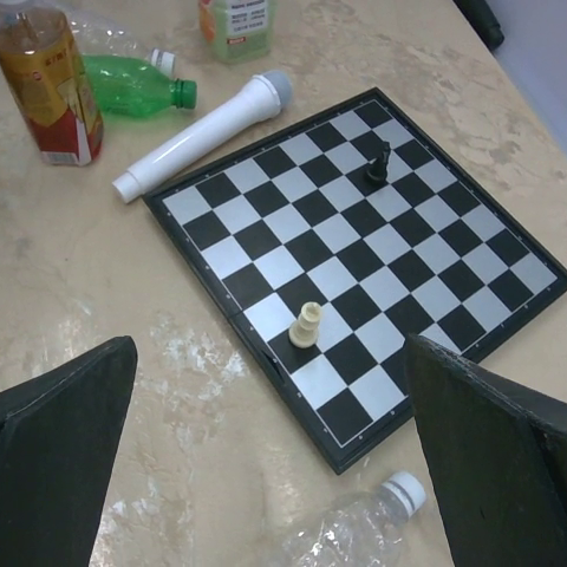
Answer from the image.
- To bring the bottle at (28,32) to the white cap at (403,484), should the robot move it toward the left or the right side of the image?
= right
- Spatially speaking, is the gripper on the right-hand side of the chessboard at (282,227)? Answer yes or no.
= no
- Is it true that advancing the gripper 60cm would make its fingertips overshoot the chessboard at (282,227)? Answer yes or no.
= yes
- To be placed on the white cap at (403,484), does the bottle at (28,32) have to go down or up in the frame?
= down
